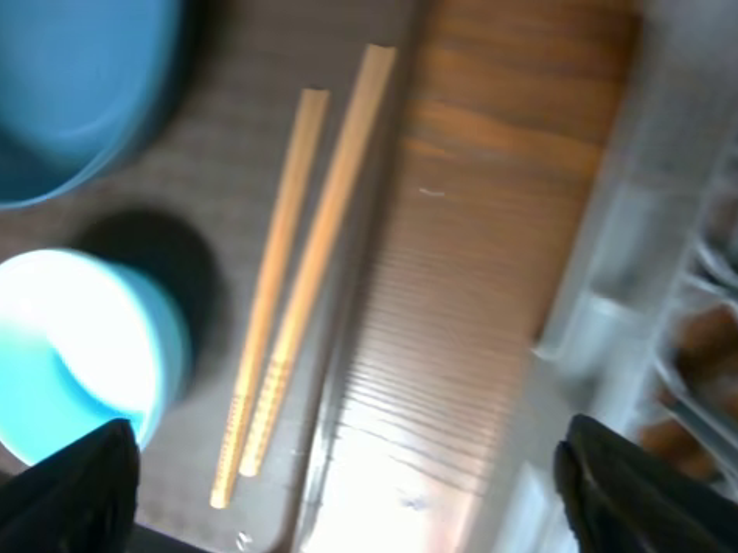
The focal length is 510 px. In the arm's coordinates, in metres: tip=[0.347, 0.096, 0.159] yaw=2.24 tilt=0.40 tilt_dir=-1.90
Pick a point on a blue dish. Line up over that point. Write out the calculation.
Blue dish: at (8, 90)
Where the gripper would land: (415, 315)
Offset right in the image ≈ -0.241 m
Offset up in the image ≈ 0.124 m
Image right, in the arm's axes = (cos(yaw), sin(yaw)) = (cos(2.24), sin(2.24)) = (-0.620, 0.784)
Image up, in the arm's axes = (-sin(yaw), cos(yaw)) = (-0.784, -0.620)
Move = offset right · image right + offset up · image up = -0.241 · (-0.620, 0.784) + 0.124 · (-0.784, -0.620) = (0.052, -0.266) m
Goal = tip + move = (0.347, 0.096) + (0.052, -0.266) = (0.399, -0.170) m
Length of the move = √(0.052² + (-0.266)²) = 0.271 m
Lined up already (within 0.02 m)? 0.271 ≥ 0.02, so no
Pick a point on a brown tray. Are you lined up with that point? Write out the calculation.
Brown tray: at (170, 216)
Where the gripper would land: (415, 315)
Offset right in the image ≈ -0.138 m
Offset up in the image ≈ 0.050 m
Image right, in the arm's axes = (cos(yaw), sin(yaw)) = (cos(2.24), sin(2.24)) = (-0.620, 0.784)
Image up, in the arm's axes = (-sin(yaw), cos(yaw)) = (-0.784, -0.620)
Move = offset right · image right + offset up · image up = -0.138 · (-0.620, 0.784) + 0.050 · (-0.784, -0.620) = (0.046, -0.139) m
Goal = tip + move = (0.347, 0.096) + (0.046, -0.139) = (0.393, -0.043) m
Length of the move = √(0.046² + (-0.139)²) = 0.146 m
Lined up (within 0.02 m)? 0.146 ≥ 0.02, so no
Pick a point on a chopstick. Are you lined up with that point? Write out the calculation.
Chopstick: at (378, 61)
Where the gripper would land: (415, 315)
Offset right in the image ≈ -0.020 m
Offset up in the image ≈ 0.126 m
Image right, in the arm's axes = (cos(yaw), sin(yaw)) = (cos(2.24), sin(2.24)) = (-0.620, 0.784)
Image up, in the arm's axes = (-sin(yaw), cos(yaw)) = (-0.784, -0.620)
Move = offset right · image right + offset up · image up = -0.020 · (-0.620, 0.784) + 0.126 · (-0.784, -0.620) = (-0.086, -0.094) m
Goal = tip + move = (0.347, 0.096) + (-0.086, -0.094) = (0.261, 0.002) m
Length of the move = √((-0.086)² + (-0.094)²) = 0.127 m
Lined up (within 0.02 m)? 0.127 ≥ 0.02, so no
